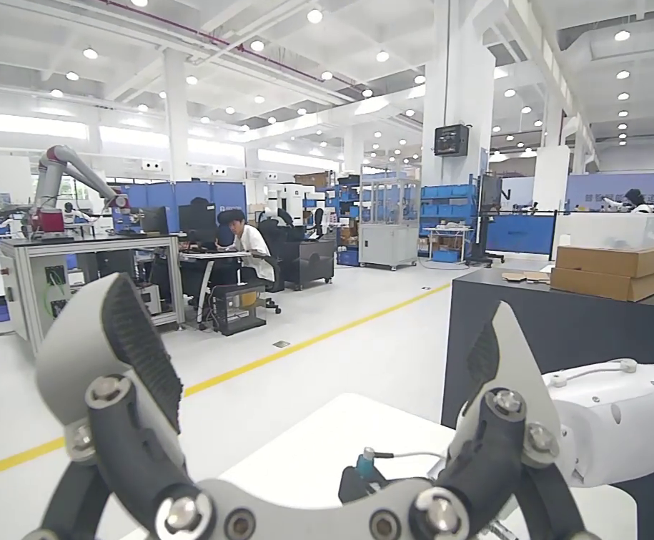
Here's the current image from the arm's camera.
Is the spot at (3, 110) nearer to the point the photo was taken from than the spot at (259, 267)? no
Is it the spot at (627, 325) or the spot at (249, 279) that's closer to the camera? the spot at (627, 325)
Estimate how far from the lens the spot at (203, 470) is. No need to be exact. about 5 feet
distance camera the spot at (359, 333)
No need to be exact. about 10 feet
